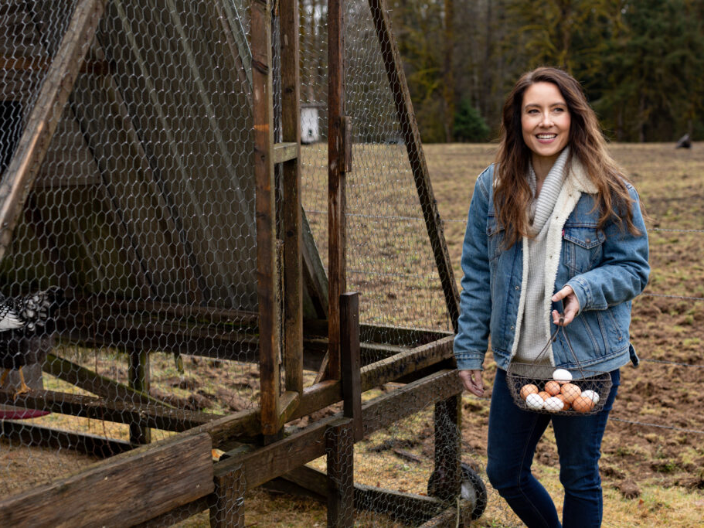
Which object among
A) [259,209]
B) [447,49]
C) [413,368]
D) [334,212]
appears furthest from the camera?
[447,49]

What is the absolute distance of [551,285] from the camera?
2.26 m

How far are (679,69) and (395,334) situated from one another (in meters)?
33.9

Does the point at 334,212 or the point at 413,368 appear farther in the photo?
the point at 413,368

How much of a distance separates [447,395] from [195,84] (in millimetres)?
1600

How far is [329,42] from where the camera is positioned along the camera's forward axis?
2.54m

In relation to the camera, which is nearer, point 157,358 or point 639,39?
point 157,358

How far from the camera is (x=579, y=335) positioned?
225cm

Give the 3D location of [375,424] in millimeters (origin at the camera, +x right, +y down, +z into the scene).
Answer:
(84, 586, 2860)

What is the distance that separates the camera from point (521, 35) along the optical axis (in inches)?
1226

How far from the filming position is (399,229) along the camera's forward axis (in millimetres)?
8600

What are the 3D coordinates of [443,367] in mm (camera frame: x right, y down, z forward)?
(393, 446, 3383)

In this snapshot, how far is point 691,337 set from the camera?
564 cm

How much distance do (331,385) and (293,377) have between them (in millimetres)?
263

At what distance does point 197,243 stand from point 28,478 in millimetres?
1458

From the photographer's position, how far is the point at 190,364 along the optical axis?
16.4 ft

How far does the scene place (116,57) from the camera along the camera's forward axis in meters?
2.86

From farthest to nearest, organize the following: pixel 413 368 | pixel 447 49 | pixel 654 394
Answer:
1. pixel 447 49
2. pixel 654 394
3. pixel 413 368

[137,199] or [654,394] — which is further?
[654,394]

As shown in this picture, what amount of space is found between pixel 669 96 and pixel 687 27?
2948 millimetres

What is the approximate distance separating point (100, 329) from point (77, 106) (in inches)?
42.8

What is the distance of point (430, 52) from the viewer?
3011cm

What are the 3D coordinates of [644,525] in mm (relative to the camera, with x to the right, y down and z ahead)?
(1233, 1100, 3316)
